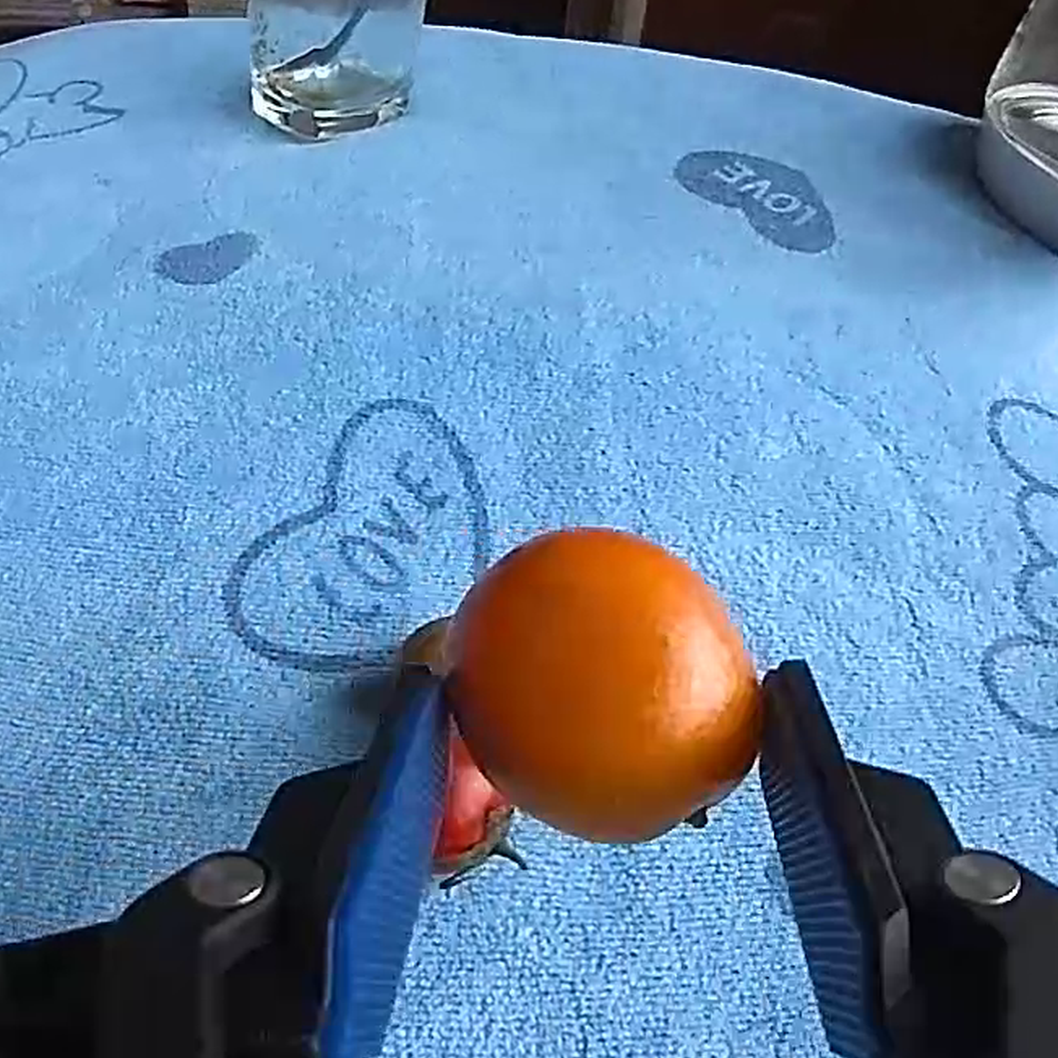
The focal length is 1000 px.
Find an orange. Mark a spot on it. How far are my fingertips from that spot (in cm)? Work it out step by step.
Where the fingertips would meet: at (600, 693), depth ≈ 13.1 cm
Orange: at (604, 683), depth ≈ 10.9 cm
Forward = object depth - fingertip depth = 10.9 - 13.1 = -2.2 cm
Right of the fingertips ≈ 0.0 cm
Down from the fingertips ≈ -0.7 cm
Straight-line distance = √(forward² + right² + down²) = √((-2.2)² + 0.0² + (-0.7)²) = 2.3 cm
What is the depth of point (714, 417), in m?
0.275
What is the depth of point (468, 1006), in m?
0.148
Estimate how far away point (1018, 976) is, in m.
0.065
